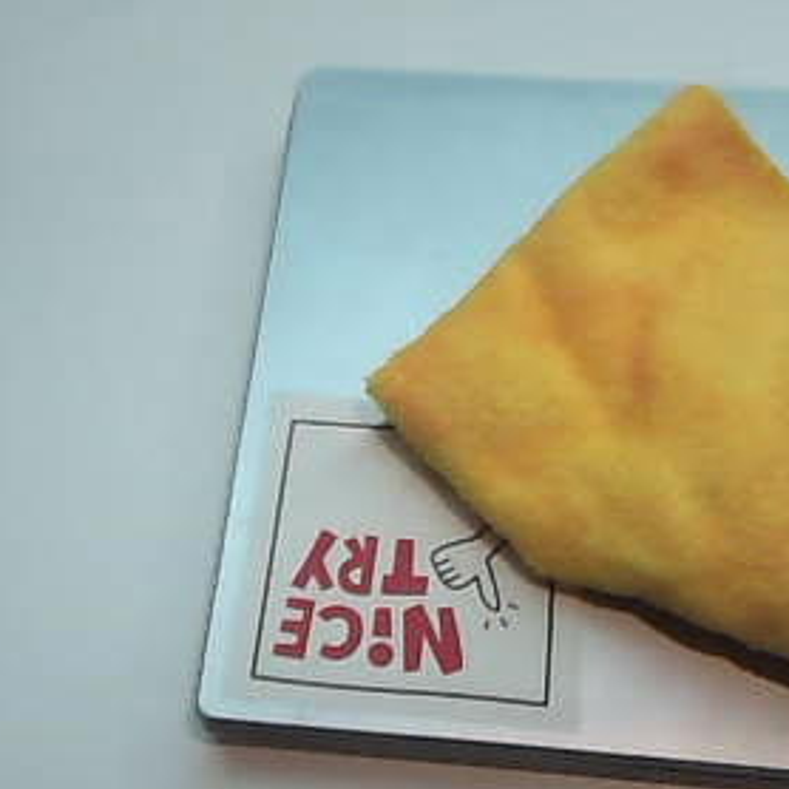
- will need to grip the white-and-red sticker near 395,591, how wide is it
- Looks like 7.1 centimeters.
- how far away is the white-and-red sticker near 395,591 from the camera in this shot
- Depth: 34.3 centimeters.
